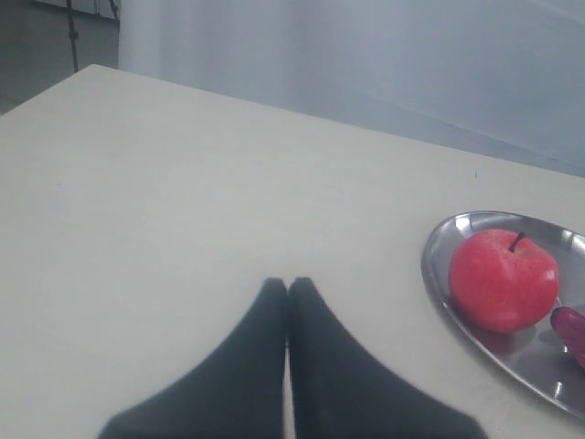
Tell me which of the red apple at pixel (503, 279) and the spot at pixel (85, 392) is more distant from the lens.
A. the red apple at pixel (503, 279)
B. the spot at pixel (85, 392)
A
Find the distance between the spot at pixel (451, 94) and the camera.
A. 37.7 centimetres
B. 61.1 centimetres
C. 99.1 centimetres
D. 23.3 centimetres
C
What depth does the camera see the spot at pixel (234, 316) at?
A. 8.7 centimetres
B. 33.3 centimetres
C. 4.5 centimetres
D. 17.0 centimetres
B
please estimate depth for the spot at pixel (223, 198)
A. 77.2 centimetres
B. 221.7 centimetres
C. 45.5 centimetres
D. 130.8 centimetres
C
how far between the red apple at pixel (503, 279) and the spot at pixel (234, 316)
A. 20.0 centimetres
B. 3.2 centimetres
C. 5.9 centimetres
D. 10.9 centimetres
A
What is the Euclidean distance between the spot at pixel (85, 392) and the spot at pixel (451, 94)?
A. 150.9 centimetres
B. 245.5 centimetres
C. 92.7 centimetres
C
